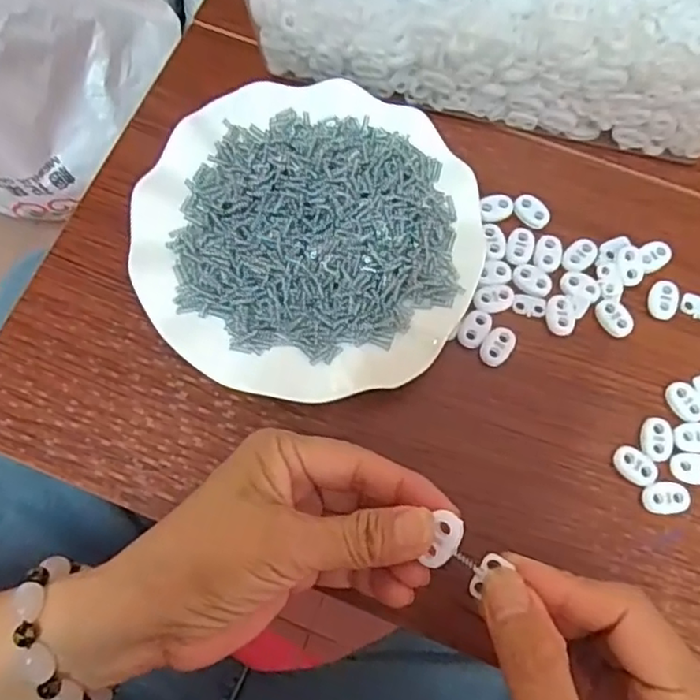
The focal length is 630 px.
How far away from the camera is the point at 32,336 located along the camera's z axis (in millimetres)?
340

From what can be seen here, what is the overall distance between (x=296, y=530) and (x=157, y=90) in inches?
12.04

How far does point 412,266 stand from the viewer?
1.098 feet

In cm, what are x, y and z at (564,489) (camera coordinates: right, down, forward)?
(10.8, 7.1, 31.7)

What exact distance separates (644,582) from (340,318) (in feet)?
0.655

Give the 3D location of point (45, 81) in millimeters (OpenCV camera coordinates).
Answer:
(-344, -303, 707)

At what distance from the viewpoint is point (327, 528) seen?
22.8 centimetres

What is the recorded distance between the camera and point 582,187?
377 mm

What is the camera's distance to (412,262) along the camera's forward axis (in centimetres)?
33.6

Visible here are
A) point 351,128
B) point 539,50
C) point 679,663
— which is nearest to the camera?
point 679,663

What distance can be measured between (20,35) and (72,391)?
530mm

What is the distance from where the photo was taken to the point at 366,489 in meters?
0.255

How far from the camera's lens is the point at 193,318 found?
0.326 m

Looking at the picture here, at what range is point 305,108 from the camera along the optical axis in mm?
368

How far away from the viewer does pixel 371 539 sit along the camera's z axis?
233 millimetres

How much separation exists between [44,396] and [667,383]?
333mm

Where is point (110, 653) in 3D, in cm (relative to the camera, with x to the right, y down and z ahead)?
(-8.3, 10.6, 21.8)

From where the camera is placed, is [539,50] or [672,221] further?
[672,221]

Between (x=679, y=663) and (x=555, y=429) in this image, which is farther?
(x=555, y=429)

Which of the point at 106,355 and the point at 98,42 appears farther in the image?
the point at 98,42

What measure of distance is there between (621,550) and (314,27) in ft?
1.064

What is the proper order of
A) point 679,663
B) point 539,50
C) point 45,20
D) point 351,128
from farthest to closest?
point 45,20 > point 351,128 > point 539,50 > point 679,663

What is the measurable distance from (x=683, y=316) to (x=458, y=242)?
13.4 centimetres
